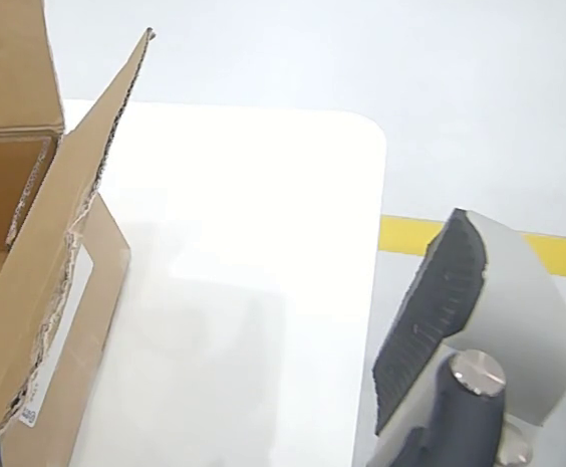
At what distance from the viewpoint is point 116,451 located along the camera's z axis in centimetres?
35.6

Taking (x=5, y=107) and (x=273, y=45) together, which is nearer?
(x=5, y=107)

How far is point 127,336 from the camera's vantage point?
40.9 centimetres

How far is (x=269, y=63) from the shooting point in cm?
162.3

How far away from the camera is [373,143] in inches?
20.51

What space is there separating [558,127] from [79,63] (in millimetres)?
1584

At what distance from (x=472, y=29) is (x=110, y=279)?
1.64 metres

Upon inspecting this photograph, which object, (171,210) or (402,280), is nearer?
(171,210)

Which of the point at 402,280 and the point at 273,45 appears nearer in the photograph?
the point at 402,280

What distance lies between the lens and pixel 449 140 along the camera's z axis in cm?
138.0

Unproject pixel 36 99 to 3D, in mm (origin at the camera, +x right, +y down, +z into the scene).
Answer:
(-175, -95, 314)

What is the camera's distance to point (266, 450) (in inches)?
13.95

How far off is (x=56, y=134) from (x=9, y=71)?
0.175 ft

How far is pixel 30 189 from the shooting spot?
0.32m

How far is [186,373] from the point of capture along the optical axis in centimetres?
38.9

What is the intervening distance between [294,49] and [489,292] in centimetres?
169.5

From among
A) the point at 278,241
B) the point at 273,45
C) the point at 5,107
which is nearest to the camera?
the point at 5,107

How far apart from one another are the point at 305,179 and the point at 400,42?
1.33 metres

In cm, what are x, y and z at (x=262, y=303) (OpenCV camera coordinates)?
(-2.1, 6.0, 42.3)

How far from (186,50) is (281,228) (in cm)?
144.2

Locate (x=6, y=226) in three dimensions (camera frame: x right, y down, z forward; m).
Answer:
(-0.258, -0.006, 0.413)

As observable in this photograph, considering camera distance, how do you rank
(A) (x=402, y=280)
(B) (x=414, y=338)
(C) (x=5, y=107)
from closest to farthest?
1. (B) (x=414, y=338)
2. (C) (x=5, y=107)
3. (A) (x=402, y=280)

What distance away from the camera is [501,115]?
142.7 cm
